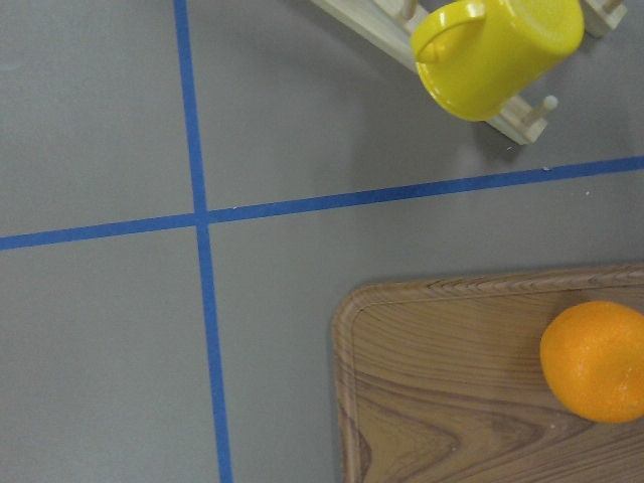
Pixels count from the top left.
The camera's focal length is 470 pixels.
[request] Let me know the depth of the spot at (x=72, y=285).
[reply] 0.365 m
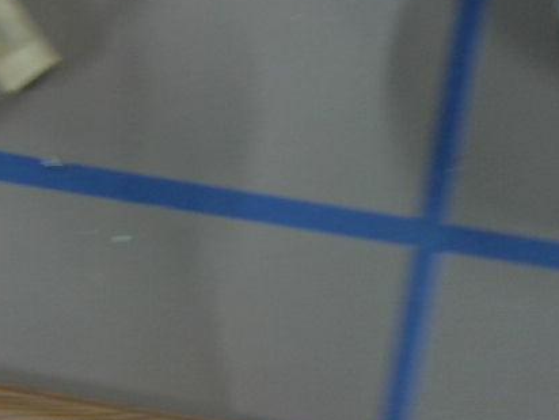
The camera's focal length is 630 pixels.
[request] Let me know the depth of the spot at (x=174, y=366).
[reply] 0.214 m
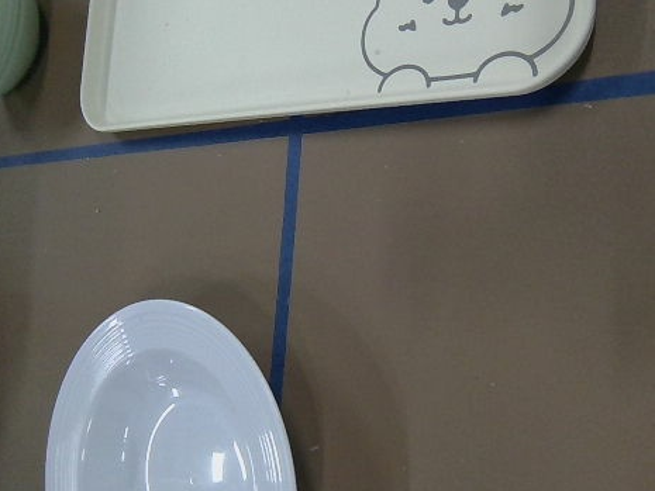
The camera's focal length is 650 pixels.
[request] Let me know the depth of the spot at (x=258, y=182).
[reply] 0.400 m
